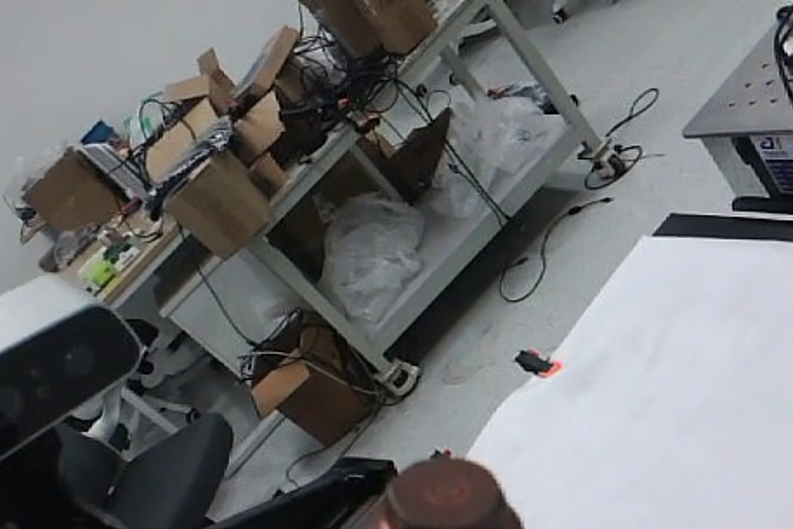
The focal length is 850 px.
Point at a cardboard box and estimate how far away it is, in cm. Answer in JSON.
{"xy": [221, 207], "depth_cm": 227.3}
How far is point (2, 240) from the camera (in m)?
4.050
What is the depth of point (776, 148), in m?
0.754
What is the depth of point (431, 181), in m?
3.215
